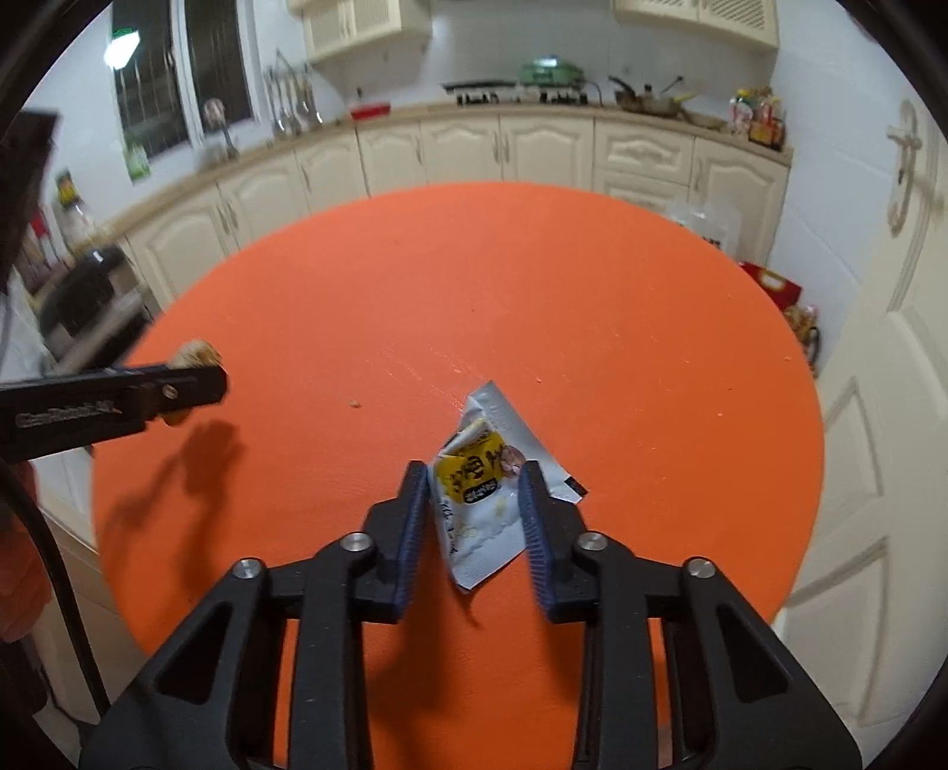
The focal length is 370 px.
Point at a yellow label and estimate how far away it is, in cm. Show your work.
Location: (468, 474)
Opposite edges: (443, 488), (500, 458)
Size in pixels = sqrt((500 - 443)^2 + (488 - 458)^2) = 64 px
Physical size ≈ 2.2 cm
Depth = focal length * physical size / size in pixels = 370 * 2.2 / 64 = 12.7 cm
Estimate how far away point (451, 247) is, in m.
0.31
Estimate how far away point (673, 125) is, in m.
1.01
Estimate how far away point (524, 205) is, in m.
0.39
